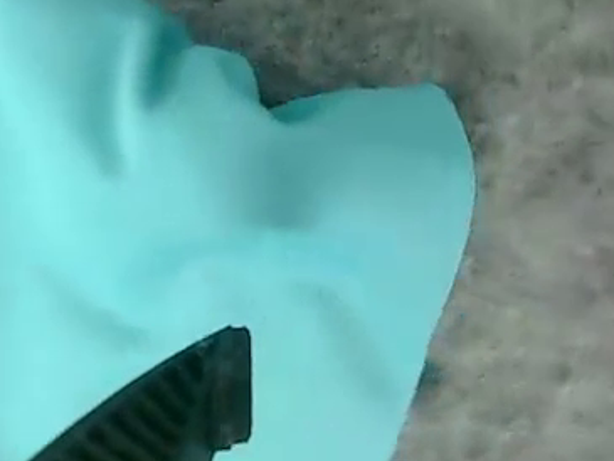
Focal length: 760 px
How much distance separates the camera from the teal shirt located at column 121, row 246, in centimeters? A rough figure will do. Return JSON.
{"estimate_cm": 18}
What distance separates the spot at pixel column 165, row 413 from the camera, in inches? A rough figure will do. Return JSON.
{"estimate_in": 4}
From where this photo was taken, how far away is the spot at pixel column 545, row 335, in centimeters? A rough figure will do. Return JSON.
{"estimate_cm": 19}
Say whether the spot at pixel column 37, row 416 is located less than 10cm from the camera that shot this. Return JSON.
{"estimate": false}
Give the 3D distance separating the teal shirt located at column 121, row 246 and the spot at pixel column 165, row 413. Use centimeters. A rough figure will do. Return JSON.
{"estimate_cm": 8}
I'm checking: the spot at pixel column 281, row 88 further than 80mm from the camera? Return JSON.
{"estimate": true}
